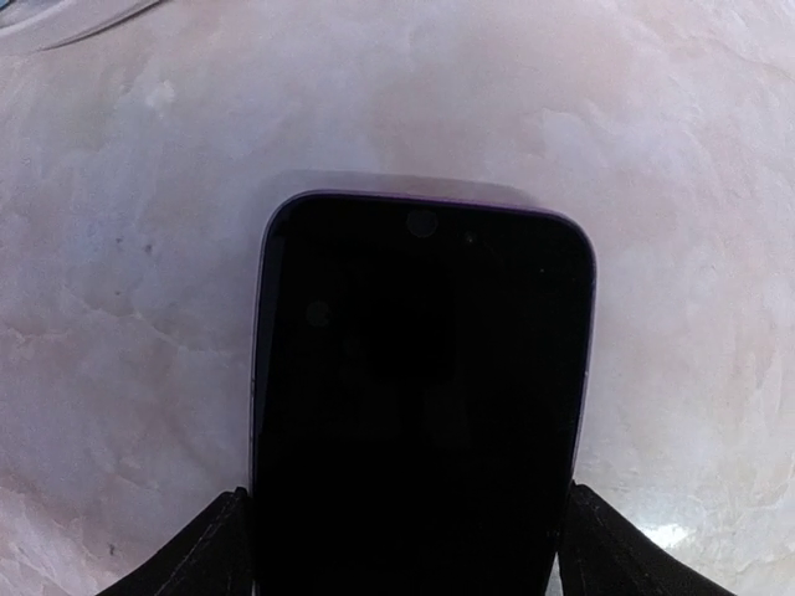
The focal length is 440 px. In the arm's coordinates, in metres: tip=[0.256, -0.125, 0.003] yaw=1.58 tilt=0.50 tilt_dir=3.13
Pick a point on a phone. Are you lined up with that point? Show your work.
Phone: at (424, 325)
Spot straight below the gripper: (404, 515)
Error right in the image ≈ 0.004 m
Error up in the image ≈ 0.045 m
Image right, in the arm's axes = (cos(yaw), sin(yaw)) = (cos(1.58), sin(1.58)) = (-0.009, 1.000)
Image up, in the arm's axes = (-sin(yaw), cos(yaw)) = (-1.000, -0.009)
Move = error right * image right + error up * image up = 0.004 * (-0.009, 1.000) + 0.045 * (-1.000, -0.009) = (-0.045, 0.004) m
New position = tip + move = (0.256, -0.125) + (-0.045, 0.004) = (0.211, -0.121) m
Length of the move = sqrt((-0.045)^2 + 0.004^2) = 0.045 m
Lined up (within 0.02 m)? 0.045 >= 0.02, so no
